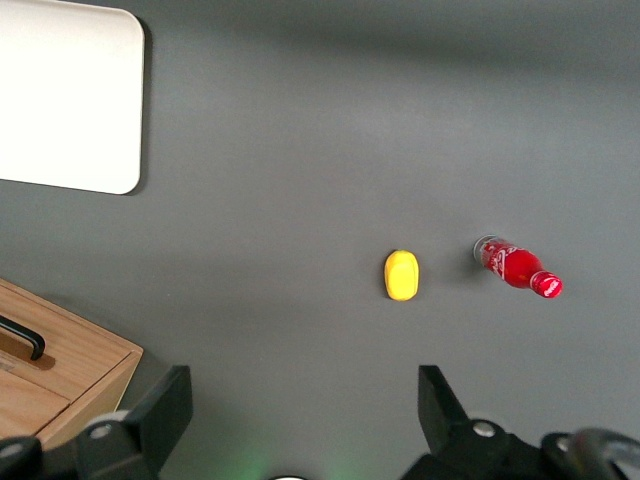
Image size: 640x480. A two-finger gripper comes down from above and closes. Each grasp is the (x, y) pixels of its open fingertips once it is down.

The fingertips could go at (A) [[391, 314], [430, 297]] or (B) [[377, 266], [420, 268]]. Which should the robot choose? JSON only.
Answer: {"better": "B", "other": "misses"}

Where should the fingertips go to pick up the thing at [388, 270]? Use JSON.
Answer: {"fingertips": [[377, 274], [421, 271]]}

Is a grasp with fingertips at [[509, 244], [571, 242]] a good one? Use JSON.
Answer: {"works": false, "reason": "misses"}

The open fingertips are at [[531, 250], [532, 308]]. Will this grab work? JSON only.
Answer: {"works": true}

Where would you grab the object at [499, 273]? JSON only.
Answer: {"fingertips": [[521, 294], [545, 260]]}

